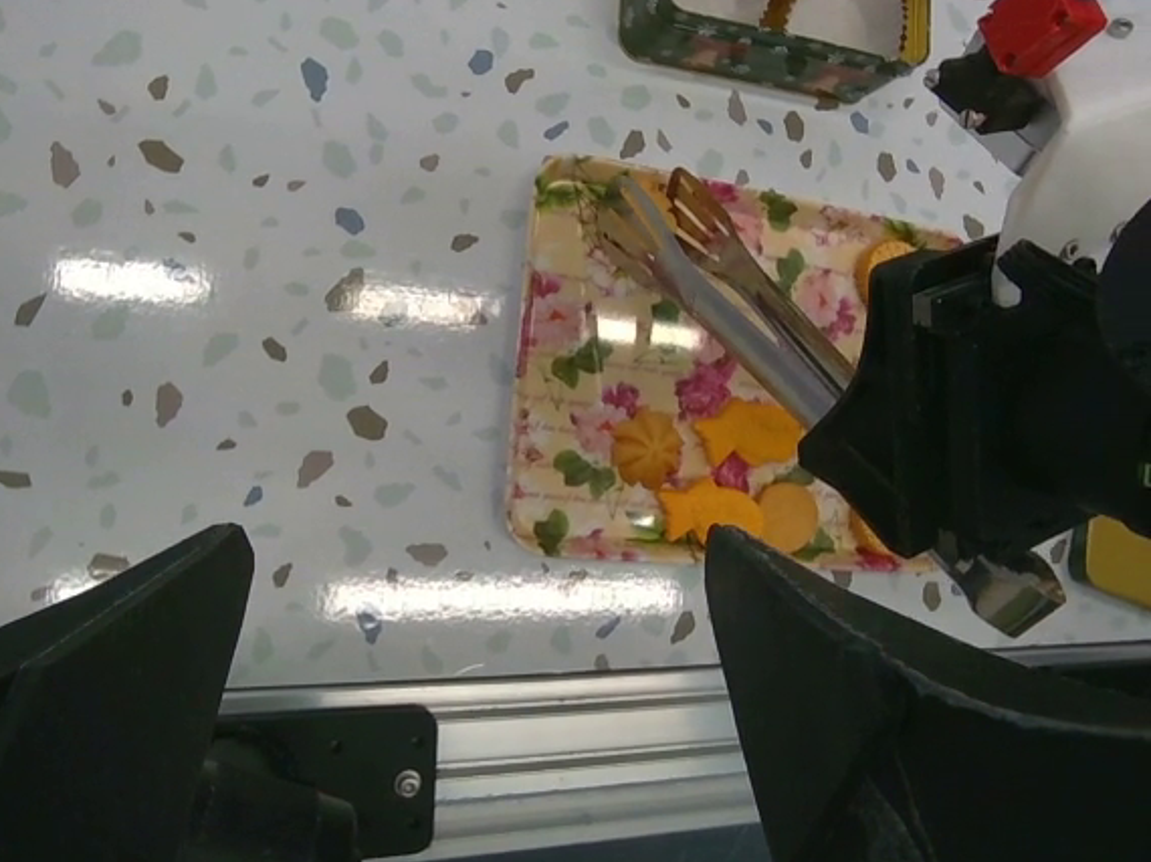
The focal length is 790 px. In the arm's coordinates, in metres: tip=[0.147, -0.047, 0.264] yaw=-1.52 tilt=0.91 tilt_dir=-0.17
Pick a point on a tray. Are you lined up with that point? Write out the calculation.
Tray: at (610, 350)
Spot straight below the gripper: (355, 478)
Offset right in the picture ≈ 0.137 m
Offset up in the picture ≈ 0.068 m
Picture right, in the arm's axes = (cos(yaw), sin(yaw)) = (cos(-1.52), sin(-1.52)) = (0.051, -0.999)
Picture up, in the arm's axes = (-sin(yaw), cos(yaw)) = (0.999, 0.051)
Move = offset right * picture right + offset up * picture up = 0.137 * (0.051, -0.999) + 0.068 * (0.999, 0.051) = (0.075, -0.133) m
New position = tip + move = (0.147, -0.047) + (0.075, -0.133) = (0.222, -0.180) m
Distance to move = sqrt(0.075^2 + (-0.133)^2) = 0.153 m
Lined up (within 0.02 m)? 0.153 >= 0.02, so no
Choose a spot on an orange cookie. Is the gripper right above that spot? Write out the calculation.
Orange cookie: at (790, 507)
Spot straight below the gripper: (355, 478)
Offset right in the picture ≈ 0.245 m
Offset up in the picture ≈ -0.019 m
Picture right, in the arm's axes = (cos(yaw), sin(yaw)) = (cos(-1.52), sin(-1.52)) = (0.051, -0.999)
Picture up, in the arm's axes = (-sin(yaw), cos(yaw)) = (0.999, 0.051)
Move = offset right * picture right + offset up * picture up = 0.245 * (0.051, -0.999) + (-0.019) * (0.999, 0.051) = (-0.006, -0.246) m
New position = tip + move = (0.147, -0.047) + (-0.006, -0.246) = (0.141, -0.293) m
Distance to move = sqrt((-0.006)^2 + (-0.246)^2) = 0.246 m
Lined up (within 0.02 m)? 0.246 >= 0.02, so no
